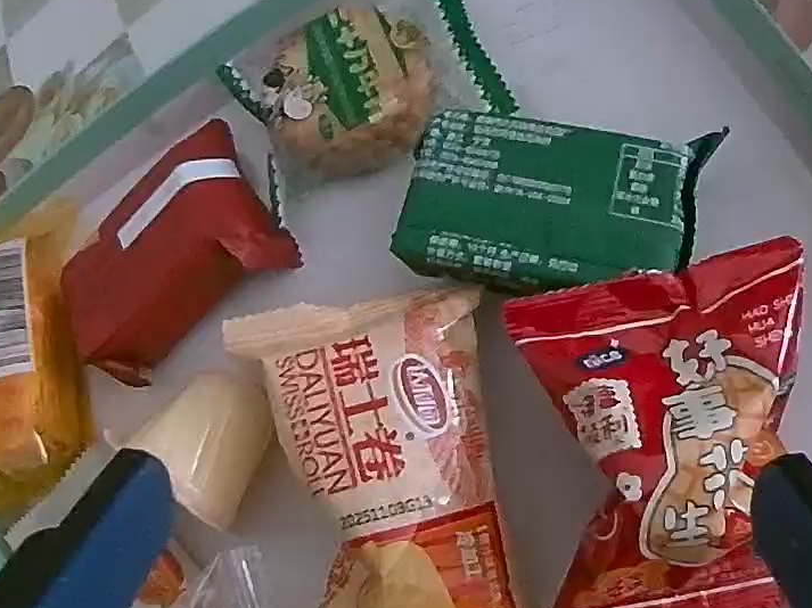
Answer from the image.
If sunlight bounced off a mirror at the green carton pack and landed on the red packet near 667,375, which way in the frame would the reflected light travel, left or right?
right
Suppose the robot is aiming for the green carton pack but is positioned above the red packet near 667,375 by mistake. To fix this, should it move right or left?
left
